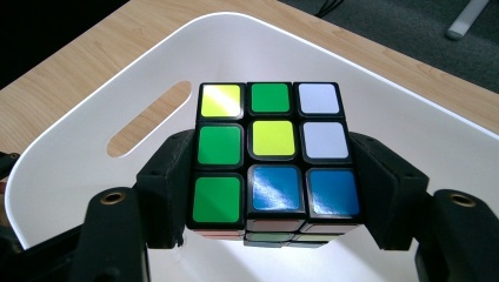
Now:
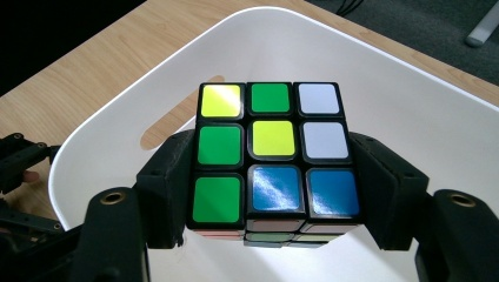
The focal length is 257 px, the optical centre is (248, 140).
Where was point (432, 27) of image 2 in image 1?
[414, 22]
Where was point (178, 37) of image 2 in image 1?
[154, 41]
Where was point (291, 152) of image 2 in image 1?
moved
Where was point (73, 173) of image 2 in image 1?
[34, 184]
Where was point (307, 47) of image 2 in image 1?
[267, 50]
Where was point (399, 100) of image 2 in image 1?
[354, 99]
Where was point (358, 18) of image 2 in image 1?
[341, 14]
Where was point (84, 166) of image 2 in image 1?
[46, 176]
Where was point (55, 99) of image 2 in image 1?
[31, 108]
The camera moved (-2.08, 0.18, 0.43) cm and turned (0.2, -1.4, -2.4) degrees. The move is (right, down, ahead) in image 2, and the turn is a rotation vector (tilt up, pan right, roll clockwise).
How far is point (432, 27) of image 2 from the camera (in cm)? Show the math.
In image 1: (414, 22)
Lens distortion: small
With the camera's turn undone = (414, 22) rotated by (-0.2, 1.4, 2.4) degrees = (428, 28)
Parallax in x = 428 − 432 = -4 px, too small to triangulate
Depth by eye ≈ 120.6 cm
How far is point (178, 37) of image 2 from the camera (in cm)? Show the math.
In image 1: (154, 41)
Lens distortion: small
With the camera's turn undone = (154, 41) rotated by (-0.2, 1.4, 2.4) degrees = (165, 39)
Parallax in x = 165 − 178 = -13 px
Pixels from centre = 165 − 248 = -83 px
Depth = (focal length × move right − pixels from centre × move ahead) ÷ parallax = (257 × (-2.08) − (-83) × 0.43) ÷ (-13) = (-534.56 − (-35.69)) ÷ (-13) = -498.87 ÷ (-13) = 38.4 cm
